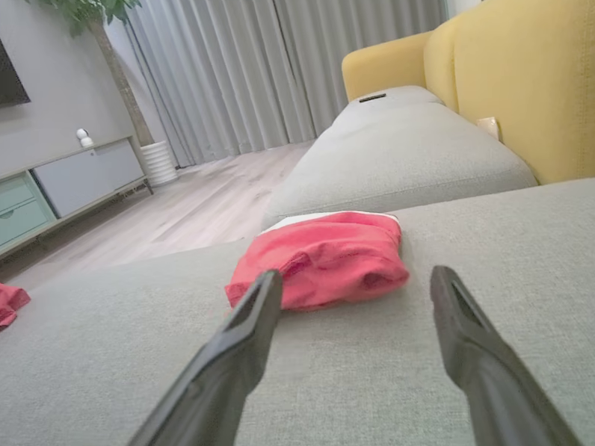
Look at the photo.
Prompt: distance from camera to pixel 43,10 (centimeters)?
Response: 308.6 cm or so.

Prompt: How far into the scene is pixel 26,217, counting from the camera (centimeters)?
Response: The depth is 230.6 cm.

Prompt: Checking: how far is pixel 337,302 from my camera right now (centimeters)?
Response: Roughly 30.6 cm from the viewpoint.

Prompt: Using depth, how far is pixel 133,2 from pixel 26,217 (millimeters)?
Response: My estimate is 2091 mm.

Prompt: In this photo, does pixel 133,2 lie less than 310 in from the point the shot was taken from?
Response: Yes.

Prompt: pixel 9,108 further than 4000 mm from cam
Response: No.

